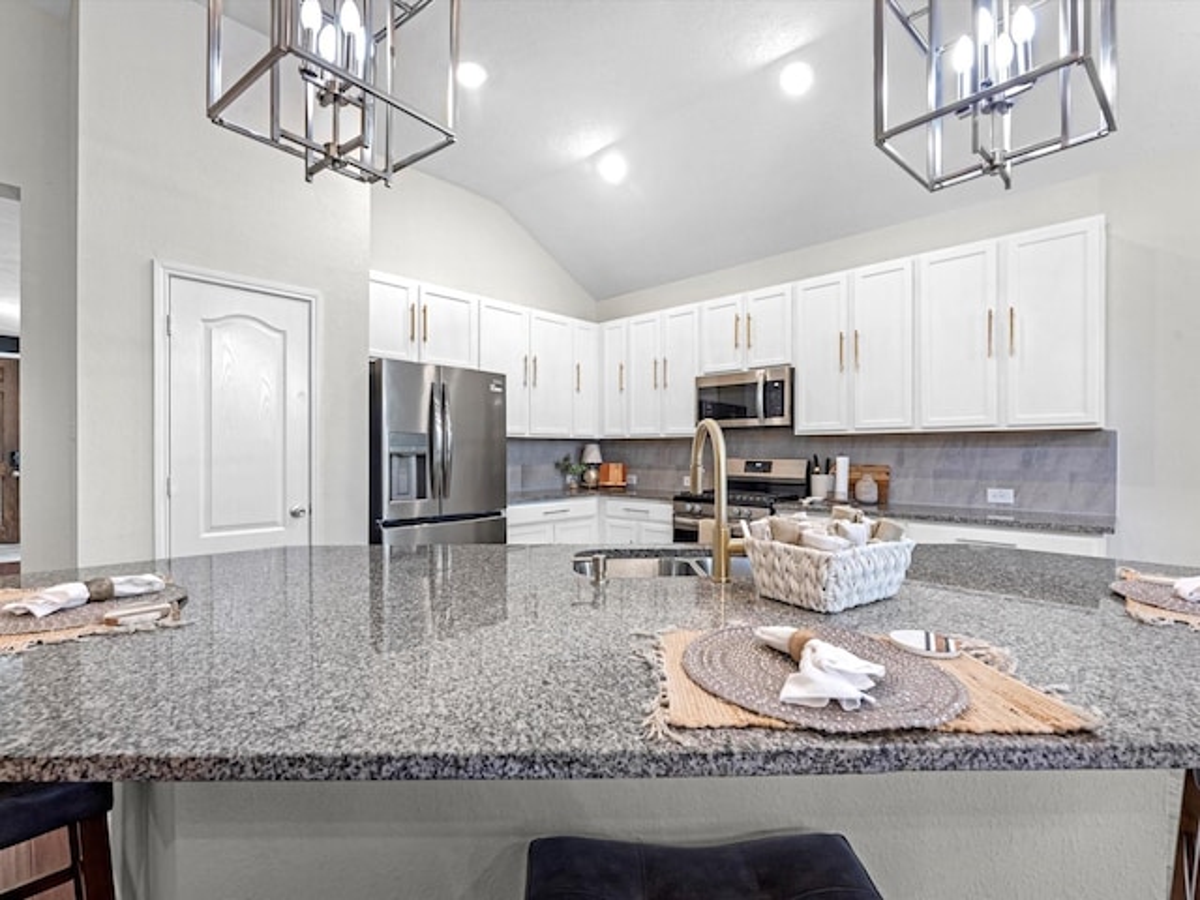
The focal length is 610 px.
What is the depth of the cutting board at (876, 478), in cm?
388.6
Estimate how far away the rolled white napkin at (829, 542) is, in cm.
121.2
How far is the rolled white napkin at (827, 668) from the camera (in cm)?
76.1
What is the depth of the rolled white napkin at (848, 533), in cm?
125.2
